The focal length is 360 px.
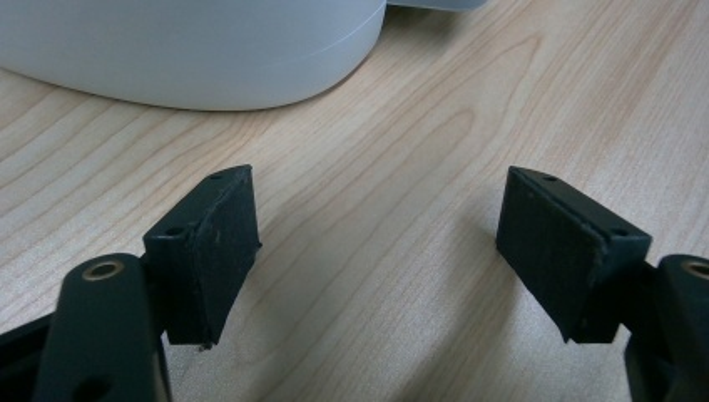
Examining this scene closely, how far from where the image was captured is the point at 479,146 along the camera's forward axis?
119mm

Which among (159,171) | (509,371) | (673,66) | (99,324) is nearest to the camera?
(99,324)

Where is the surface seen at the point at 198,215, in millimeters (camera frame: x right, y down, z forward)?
(-30, 3, 69)

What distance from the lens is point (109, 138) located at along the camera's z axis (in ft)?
0.39

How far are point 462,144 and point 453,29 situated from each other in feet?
0.18

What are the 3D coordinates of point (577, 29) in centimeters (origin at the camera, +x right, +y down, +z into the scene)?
(8.9, -6.8, 14.3)

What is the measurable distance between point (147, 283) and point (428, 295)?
0.07 metres

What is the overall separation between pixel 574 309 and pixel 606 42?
4.86 inches

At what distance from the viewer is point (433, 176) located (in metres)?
0.11

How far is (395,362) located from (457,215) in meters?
0.04

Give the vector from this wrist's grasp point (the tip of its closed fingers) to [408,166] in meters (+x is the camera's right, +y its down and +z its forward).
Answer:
(0.012, -0.006, 0.008)

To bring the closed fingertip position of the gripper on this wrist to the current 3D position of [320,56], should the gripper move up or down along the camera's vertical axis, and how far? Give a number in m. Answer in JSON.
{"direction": "up", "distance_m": 0.039}

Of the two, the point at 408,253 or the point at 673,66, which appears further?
the point at 673,66

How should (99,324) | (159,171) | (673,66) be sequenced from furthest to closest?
(673,66)
(159,171)
(99,324)

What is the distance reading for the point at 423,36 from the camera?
0.460 feet

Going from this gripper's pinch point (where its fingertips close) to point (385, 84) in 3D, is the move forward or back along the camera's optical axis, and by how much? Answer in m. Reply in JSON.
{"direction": "forward", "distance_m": 0.022}

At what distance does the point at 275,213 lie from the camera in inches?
4.26

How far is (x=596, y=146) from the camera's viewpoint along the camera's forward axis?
12.0 centimetres

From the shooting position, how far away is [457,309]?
0.319ft

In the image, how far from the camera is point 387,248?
10.4 centimetres

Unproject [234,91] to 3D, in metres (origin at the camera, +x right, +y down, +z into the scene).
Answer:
(-0.037, -0.034, 0.112)

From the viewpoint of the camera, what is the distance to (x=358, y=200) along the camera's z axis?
11.0cm

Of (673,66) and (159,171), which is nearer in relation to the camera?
(159,171)

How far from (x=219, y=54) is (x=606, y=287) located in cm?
10.6

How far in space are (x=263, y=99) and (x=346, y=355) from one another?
0.08 meters

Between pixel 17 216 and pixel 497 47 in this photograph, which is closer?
pixel 17 216

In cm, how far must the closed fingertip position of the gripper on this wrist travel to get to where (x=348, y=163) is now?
1.3
